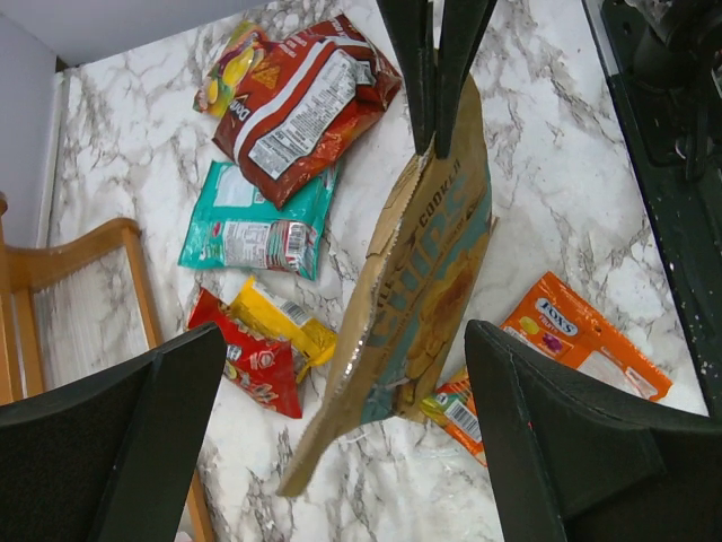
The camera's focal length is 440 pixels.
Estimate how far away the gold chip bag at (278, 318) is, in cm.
47.9
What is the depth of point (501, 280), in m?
0.430
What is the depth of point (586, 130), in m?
0.444
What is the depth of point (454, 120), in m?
0.175
